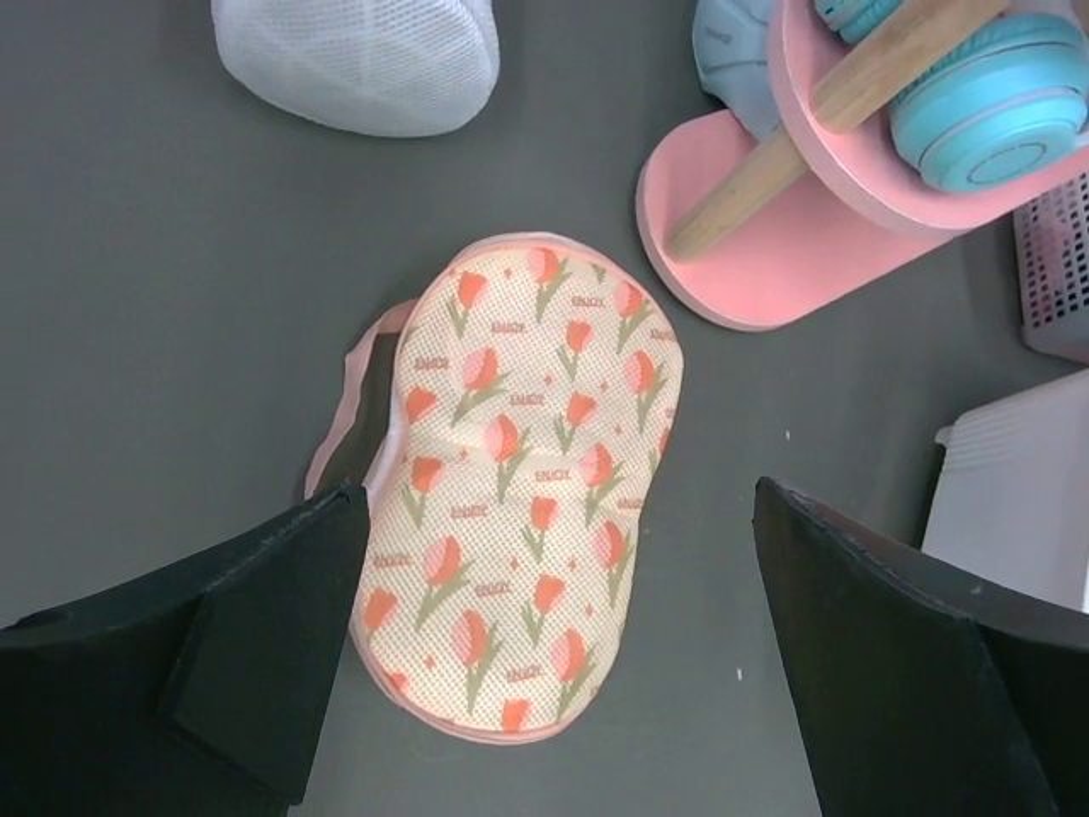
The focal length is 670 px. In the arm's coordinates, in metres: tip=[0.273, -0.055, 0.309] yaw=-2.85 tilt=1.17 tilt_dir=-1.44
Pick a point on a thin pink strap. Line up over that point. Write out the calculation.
Thin pink strap: at (349, 383)
Where the gripper would land: (412, 554)
Error right in the picture ≈ -0.042 m
Error up in the picture ≈ 0.108 m
Picture right, in the arm's axes = (cos(yaw), sin(yaw)) = (cos(-2.85), sin(-2.85)) = (-0.958, -0.287)
Picture up, in the arm's axes = (-sin(yaw), cos(yaw)) = (0.287, -0.958)
Move = error right × picture right + error up × picture up = -0.042 × (-0.958, -0.287) + 0.108 × (0.287, -0.958) = (0.071, -0.091) m
Goal = tip + move = (0.273, -0.055) + (0.071, -0.091) = (0.344, -0.146) m
Length of the move = √(0.071² + (-0.091)²) = 0.115 m
Lined up before moving (within 0.02 m)? 0.115 ≥ 0.02, so no
